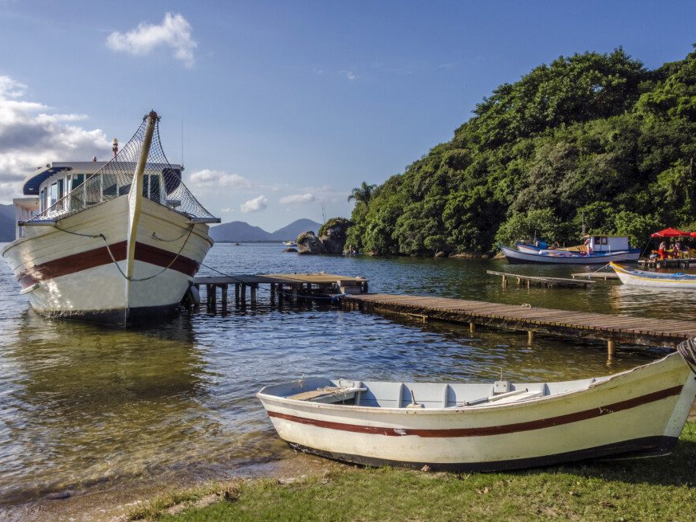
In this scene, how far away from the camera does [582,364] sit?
48.2 feet

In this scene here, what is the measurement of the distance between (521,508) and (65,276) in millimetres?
19314

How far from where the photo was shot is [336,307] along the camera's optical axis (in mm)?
27666

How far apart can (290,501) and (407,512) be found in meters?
1.42

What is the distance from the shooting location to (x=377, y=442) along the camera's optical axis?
7213 millimetres

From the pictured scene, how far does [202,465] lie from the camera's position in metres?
8.13

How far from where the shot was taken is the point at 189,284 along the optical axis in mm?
24879

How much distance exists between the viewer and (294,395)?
8512mm

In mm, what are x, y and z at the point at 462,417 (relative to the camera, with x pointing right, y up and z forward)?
(1402, -1924, 6560)

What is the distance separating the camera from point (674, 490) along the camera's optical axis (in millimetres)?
6066

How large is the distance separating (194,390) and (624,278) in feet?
101

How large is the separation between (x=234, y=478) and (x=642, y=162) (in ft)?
215

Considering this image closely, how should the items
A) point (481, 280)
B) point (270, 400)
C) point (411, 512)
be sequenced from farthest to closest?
point (481, 280) > point (270, 400) > point (411, 512)

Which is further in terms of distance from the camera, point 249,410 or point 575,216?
point 575,216

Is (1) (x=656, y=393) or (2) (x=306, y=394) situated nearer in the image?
(1) (x=656, y=393)

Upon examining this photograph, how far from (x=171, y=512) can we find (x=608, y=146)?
222 ft

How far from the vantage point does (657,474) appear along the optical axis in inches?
255

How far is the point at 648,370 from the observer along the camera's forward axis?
6101 millimetres

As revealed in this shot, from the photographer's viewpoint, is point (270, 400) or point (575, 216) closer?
point (270, 400)

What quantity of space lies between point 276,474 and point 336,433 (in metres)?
1.09

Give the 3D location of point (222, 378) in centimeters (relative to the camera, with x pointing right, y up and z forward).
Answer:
(-317, -298, 1338)

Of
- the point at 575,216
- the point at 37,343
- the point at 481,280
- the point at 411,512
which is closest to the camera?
the point at 411,512

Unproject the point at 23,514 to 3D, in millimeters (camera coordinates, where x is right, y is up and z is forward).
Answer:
(-4132, -3228, 6702)
